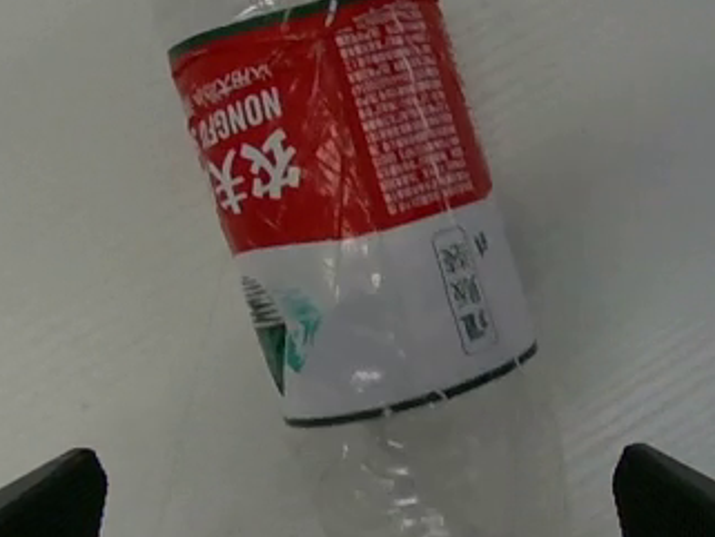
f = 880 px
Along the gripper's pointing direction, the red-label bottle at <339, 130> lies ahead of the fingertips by six centimetres.
